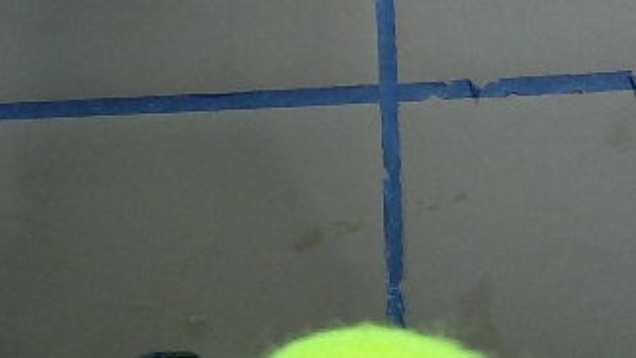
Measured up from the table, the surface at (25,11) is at 0cm.
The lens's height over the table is 49cm.
